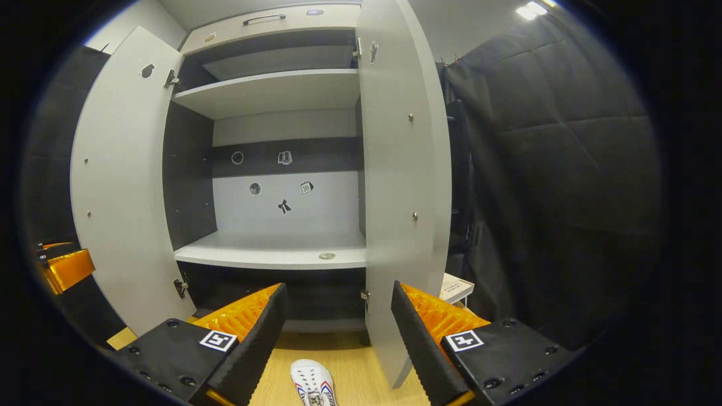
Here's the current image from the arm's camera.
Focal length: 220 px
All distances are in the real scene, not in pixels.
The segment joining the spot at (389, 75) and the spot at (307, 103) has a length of 45.5 cm.
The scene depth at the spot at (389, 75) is 19.6 cm.
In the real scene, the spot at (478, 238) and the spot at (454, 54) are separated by 122.9 cm, point to point.
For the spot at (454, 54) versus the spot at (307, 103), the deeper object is the spot at (454, 54).
